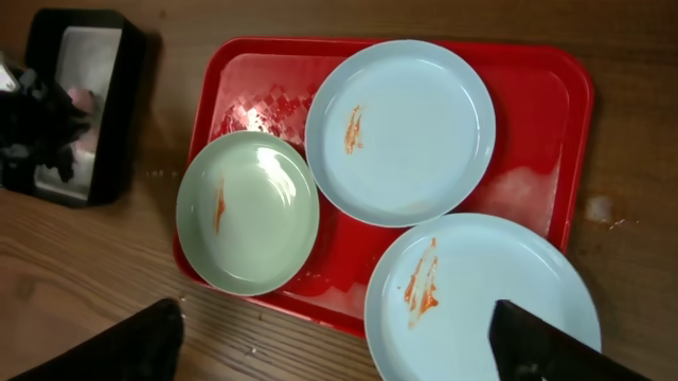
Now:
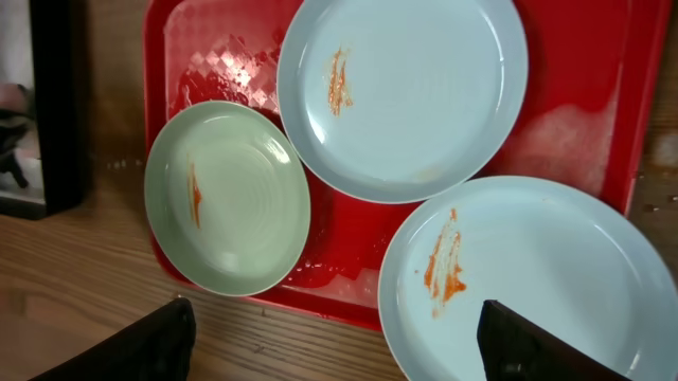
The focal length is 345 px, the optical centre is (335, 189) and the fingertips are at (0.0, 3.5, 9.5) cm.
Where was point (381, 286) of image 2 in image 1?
[368, 299]
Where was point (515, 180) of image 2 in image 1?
[483, 217]
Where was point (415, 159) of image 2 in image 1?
[407, 194]
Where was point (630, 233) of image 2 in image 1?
[566, 267]
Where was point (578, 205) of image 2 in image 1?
[530, 242]
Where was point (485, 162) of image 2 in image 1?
[461, 200]
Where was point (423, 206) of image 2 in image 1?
[409, 232]
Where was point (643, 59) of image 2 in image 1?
[576, 141]
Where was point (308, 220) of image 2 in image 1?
[314, 236]
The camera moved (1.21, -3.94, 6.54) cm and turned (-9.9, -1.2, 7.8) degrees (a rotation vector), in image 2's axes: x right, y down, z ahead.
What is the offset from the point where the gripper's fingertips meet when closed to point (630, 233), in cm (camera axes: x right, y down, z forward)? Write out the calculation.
Match in image 1: (566, 267)
Lens distortion: small
With the camera's turn undone = (566, 267) rotated by (9.9, 1.2, -7.8) degrees = (577, 175)
Parallax in y = 175 - 233 = -58 px
Pixels from centre = 175 - 189 = -14 px
Depth = (focal length * move down - pixels from centre * move ahead) / parallax = (345 * (-3.94) - (-14) * 6.54) / (-58) = (-1359.3 - (-91.56)) / (-58) = -1267.74 / (-58) = 21.9 cm
Right of the camera ~ 19.0 cm
Down from the camera ~ 2.8 cm
From the fingertips = (right, down, depth) - fingertips = (19.0, 2.8, 21.9) - (0.0, 3.5, 9.5) = (19.0, -0.7, 12.4) cm
Between the fingers? no
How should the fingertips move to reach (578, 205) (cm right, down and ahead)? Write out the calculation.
Match in image 1: (530, 242)
Lens distortion: small
With the camera's turn undone = (530, 242) rotated by (9.9, 1.2, -7.8) degrees = (540, 155)
Parallax in y = 155 - 205 = -50 px
Pixels from centre = 155 - 189 = -34 px
Depth = (focal length * move down - pixels from centre * move ahead) / parallax = (345 * (-3.94) - (-34) * 6.54) / (-50) = (-1359.3 - (-222.36)) / (-50) = -1136.94 / (-50) = 22.7 cm
Right of the camera ~ 16.2 cm
Down from the camera ~ 1.1 cm
From the fingertips = (right, down, depth) - fingertips = (16.2, 1.1, 22.7) - (0.0, 3.5, 9.5) = (16.2, -2.4, 13.2) cm
Between the fingers? no
